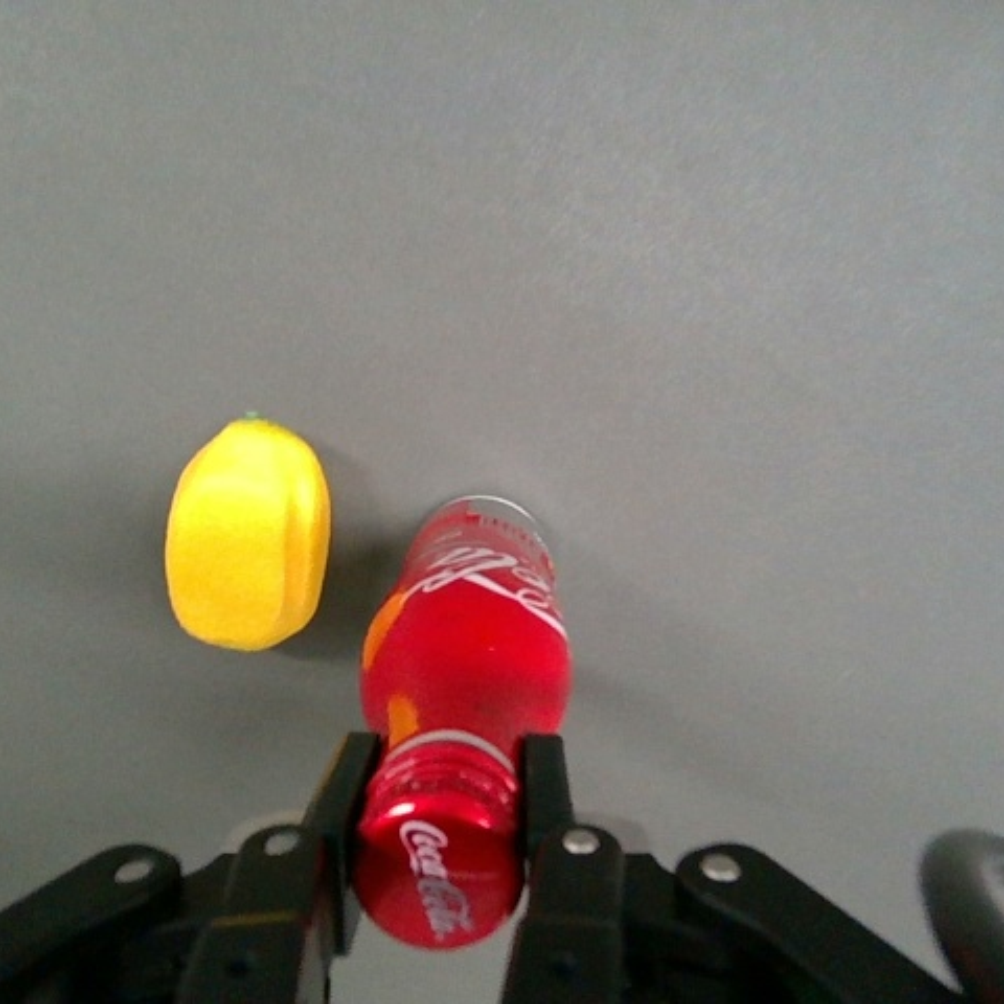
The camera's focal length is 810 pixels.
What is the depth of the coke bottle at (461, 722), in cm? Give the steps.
Physical size ≈ 3.7 cm
Endpoints: (366, 719), (557, 726)
Apparent size = √((557 - 366)² + (726 - 719)²) = 191 px
Distance from the camera = focal length × physical size / apparent size = 810 × 3.7 / 191 = 15.7 cm
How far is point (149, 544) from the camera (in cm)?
29.8
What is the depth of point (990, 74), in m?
0.275
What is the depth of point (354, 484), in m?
0.295
